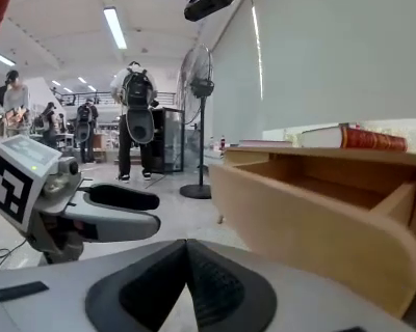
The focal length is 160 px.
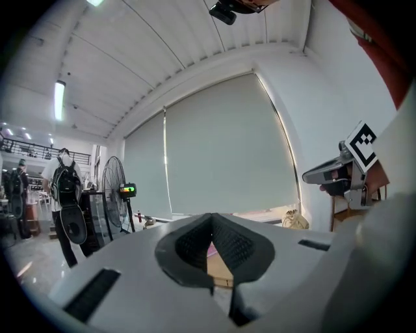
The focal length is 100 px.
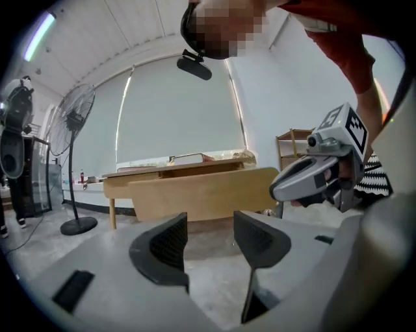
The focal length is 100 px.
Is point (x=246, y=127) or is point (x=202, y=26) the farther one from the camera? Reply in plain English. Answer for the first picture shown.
Of point (x=246, y=127) and point (x=202, y=26), the one with the larger depth is point (x=202, y=26).

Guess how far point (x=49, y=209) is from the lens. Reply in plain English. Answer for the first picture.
The distance between the lens and point (x=49, y=209) is 0.3 ft.

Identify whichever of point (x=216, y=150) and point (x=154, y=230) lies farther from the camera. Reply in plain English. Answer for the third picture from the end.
Of point (x=216, y=150) and point (x=154, y=230), the more remote from the camera is point (x=216, y=150).

